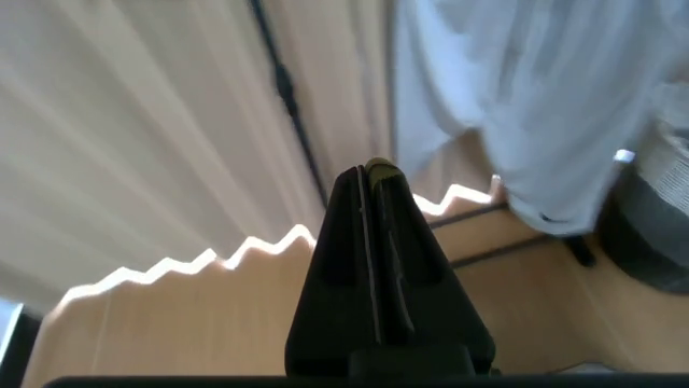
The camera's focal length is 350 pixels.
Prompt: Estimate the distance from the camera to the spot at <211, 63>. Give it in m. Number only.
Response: 0.77

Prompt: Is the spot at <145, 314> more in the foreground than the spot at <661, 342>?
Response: No

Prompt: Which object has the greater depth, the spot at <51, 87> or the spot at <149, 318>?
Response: spot at <149, 318>

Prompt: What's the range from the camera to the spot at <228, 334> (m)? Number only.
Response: 1.28

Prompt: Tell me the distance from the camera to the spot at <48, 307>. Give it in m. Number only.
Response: 1.40

